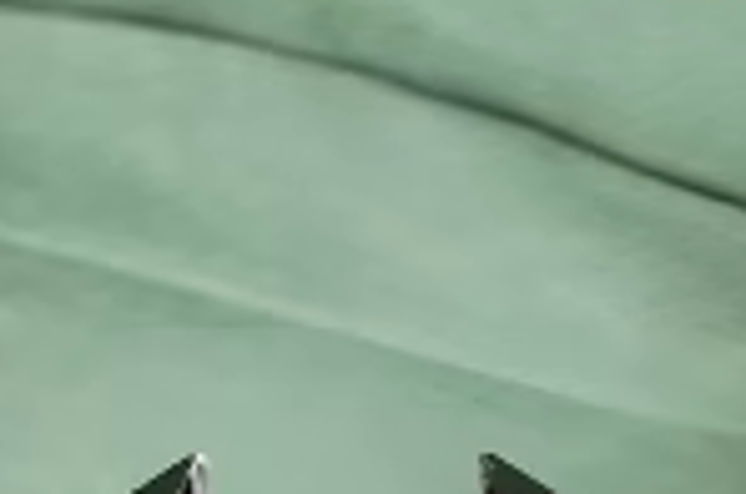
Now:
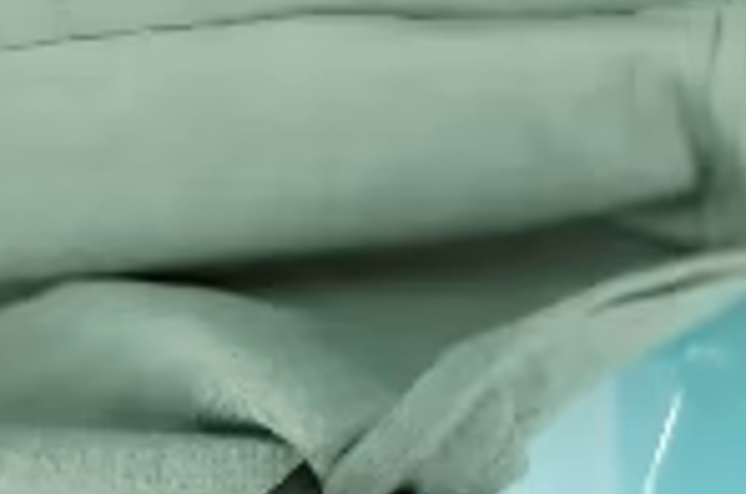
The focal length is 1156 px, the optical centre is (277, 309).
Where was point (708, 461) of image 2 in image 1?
out of view
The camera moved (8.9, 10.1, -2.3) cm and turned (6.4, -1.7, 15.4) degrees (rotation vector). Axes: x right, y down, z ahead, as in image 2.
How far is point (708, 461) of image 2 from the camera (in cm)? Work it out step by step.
Same point in image 1: out of view, so can't triangulate
Depth ≈ 28.1 cm
